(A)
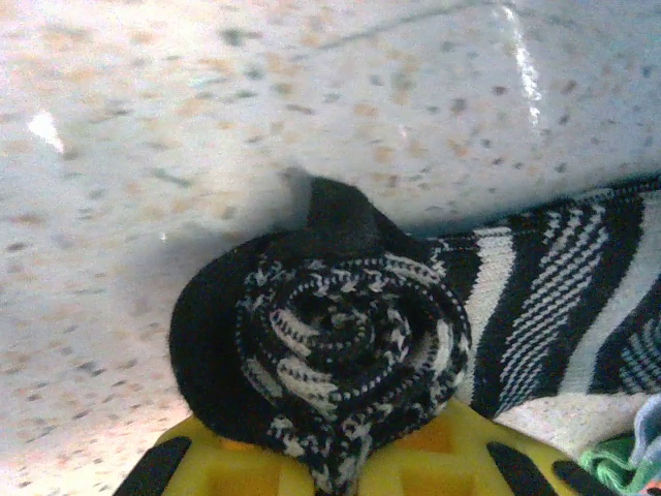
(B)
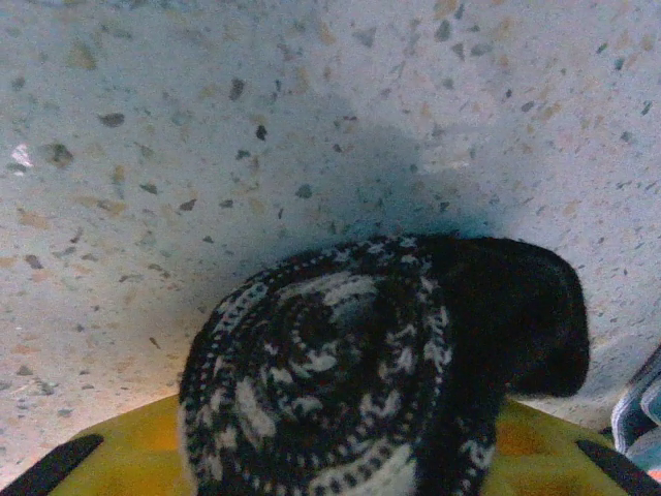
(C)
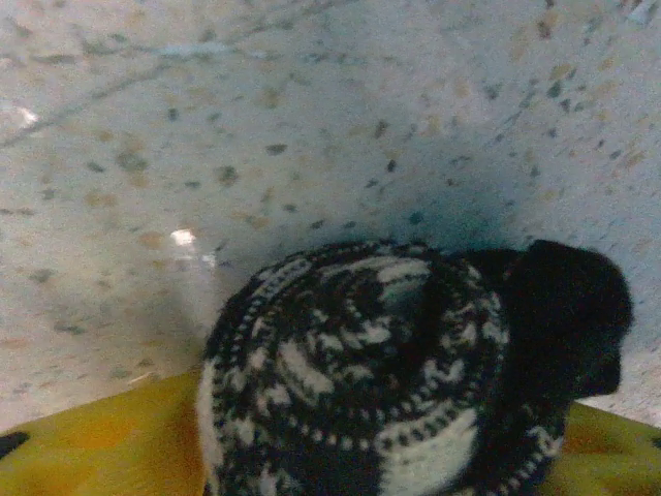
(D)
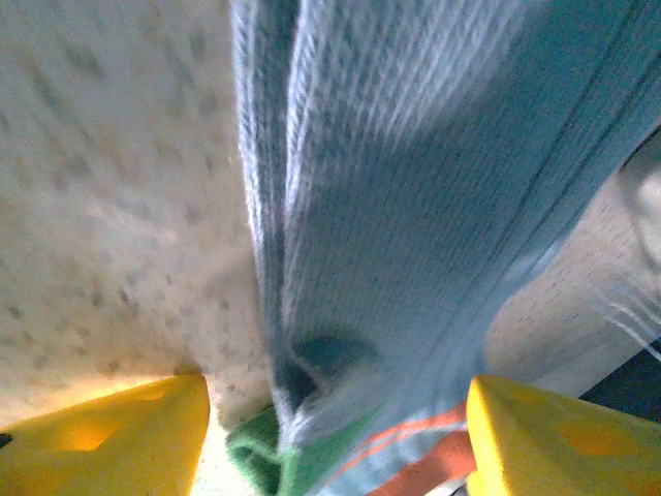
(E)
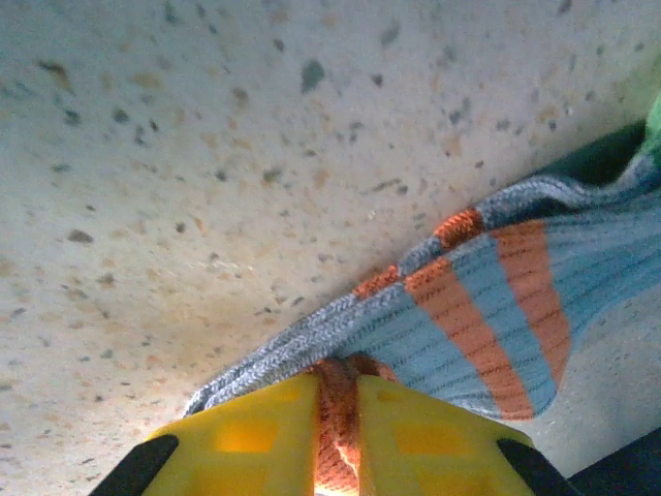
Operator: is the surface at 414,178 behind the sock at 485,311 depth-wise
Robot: no
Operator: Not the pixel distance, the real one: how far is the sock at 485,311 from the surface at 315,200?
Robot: around 0.052 m
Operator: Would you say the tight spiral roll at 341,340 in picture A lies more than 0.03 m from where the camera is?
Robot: yes
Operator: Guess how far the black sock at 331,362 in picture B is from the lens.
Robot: around 0.068 m
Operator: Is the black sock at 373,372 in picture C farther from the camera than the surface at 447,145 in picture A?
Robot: no
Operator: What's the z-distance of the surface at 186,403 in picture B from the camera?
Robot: around 0.066 m
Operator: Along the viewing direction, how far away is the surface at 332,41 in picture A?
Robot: around 0.067 m
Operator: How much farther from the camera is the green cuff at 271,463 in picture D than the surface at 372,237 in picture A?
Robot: 0.049 m
